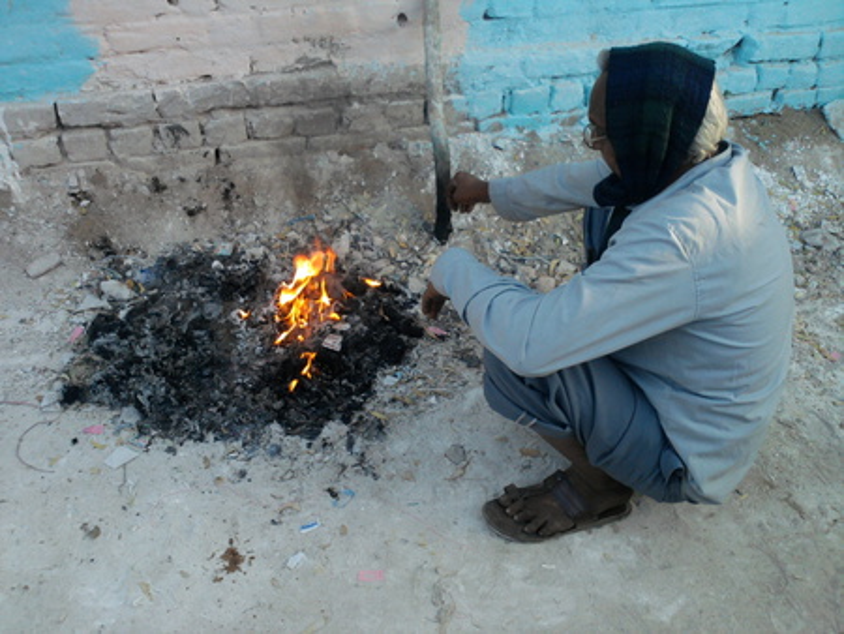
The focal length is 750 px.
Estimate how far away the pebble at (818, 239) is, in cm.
450.4
